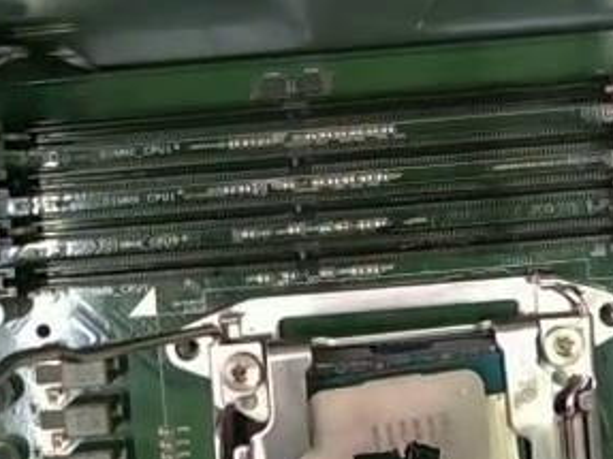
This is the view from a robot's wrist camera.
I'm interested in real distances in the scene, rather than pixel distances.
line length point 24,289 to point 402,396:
8.4 cm
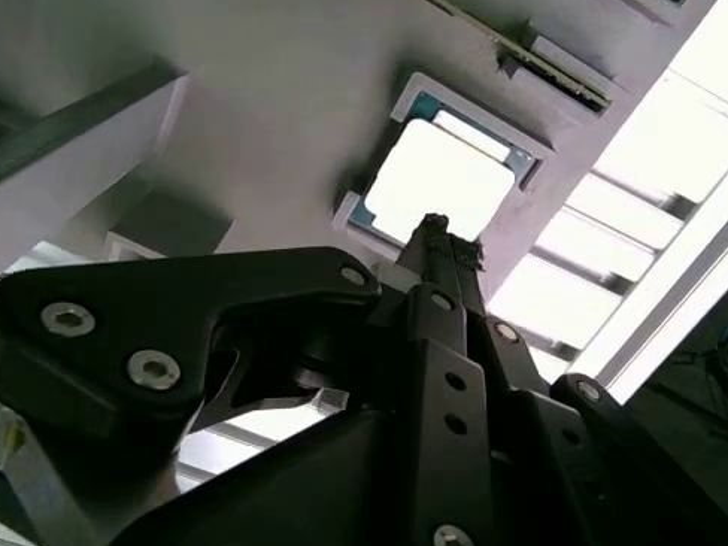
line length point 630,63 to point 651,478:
15.2 cm
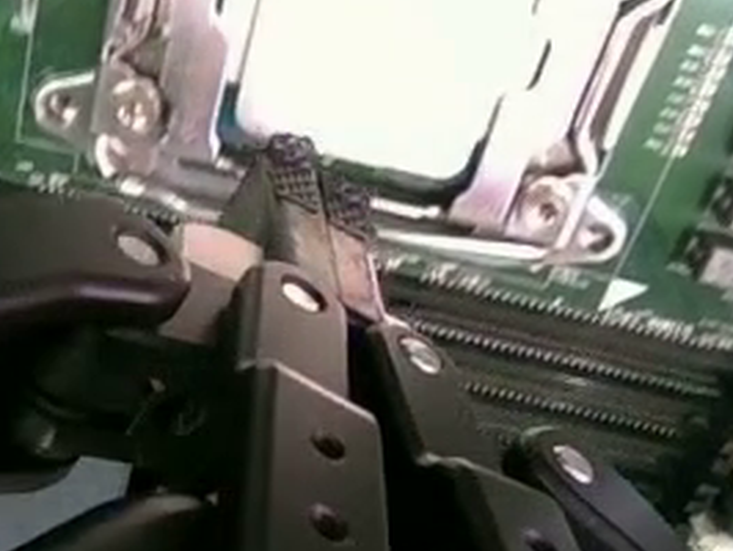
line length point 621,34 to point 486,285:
5.0 cm
